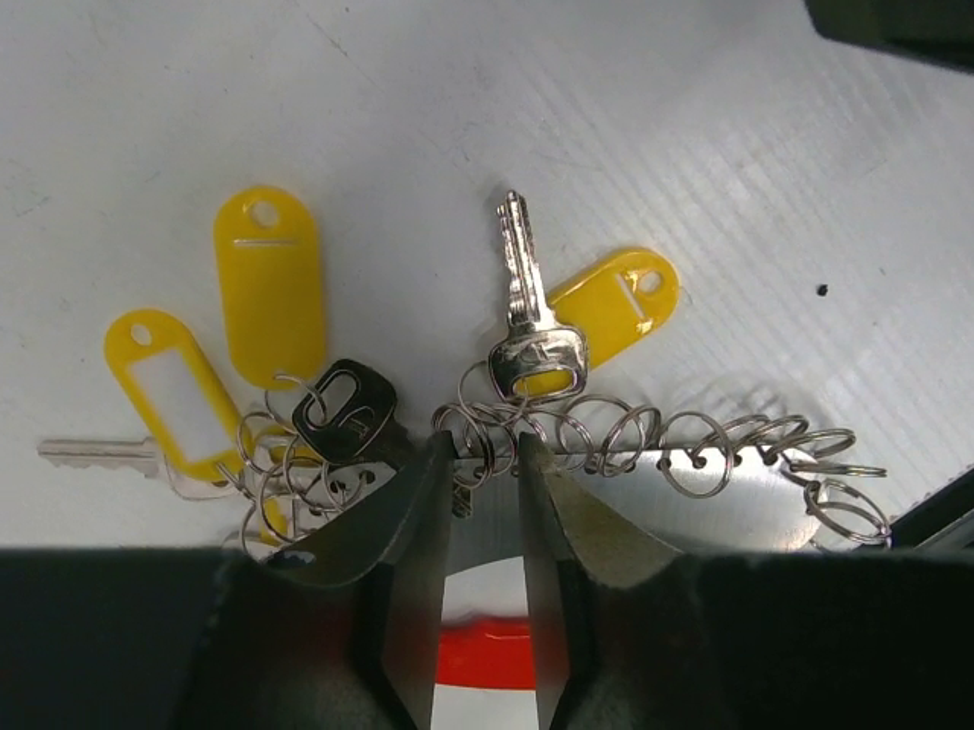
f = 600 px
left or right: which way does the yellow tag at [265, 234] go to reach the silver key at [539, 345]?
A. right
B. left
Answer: A
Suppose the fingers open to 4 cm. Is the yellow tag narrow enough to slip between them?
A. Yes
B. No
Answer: A
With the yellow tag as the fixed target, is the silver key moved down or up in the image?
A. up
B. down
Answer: A
